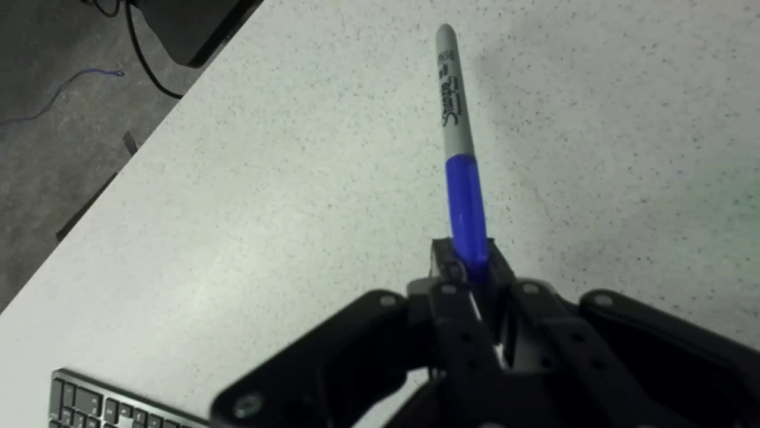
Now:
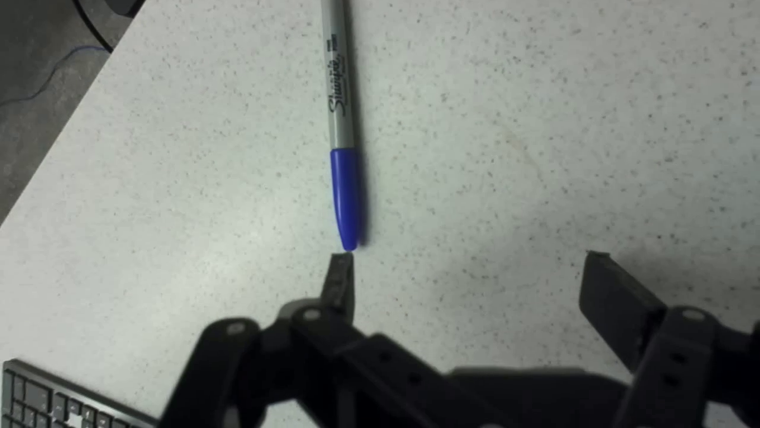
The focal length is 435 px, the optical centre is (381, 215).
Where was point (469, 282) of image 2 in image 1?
hidden
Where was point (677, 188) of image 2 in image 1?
[653, 222]
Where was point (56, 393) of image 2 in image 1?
[106, 398]
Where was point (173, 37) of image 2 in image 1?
[240, 90]
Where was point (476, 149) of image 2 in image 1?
[498, 189]
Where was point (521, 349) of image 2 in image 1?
hidden
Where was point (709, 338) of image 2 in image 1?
on the gripper
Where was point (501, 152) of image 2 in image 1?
[518, 192]
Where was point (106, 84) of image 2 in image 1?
[174, 125]
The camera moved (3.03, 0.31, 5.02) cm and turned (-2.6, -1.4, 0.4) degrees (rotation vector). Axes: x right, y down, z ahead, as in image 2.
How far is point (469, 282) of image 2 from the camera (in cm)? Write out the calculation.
Match in image 1: hidden, so can't triangulate
Estimated depth ≈ 20.6 cm
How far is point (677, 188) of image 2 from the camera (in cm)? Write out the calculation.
Match in image 1: (653, 222)
Lens distortion: small
With the camera's turn undone = (653, 222) rotated by (2.6, 1.4, -0.4) degrees = (668, 200)
Parallax in y = 200 - 188 = 12 px
Pixels from centre = 200 - 215 = -15 px
Depth = (focal length × move down - pixels from centre × move ahead) / parallax = (435 × 0.31 - (-15) × 5.02) / 12 = (134.85 - (-75.3)) / 12 = 210.15 / 12 = 17.5 cm
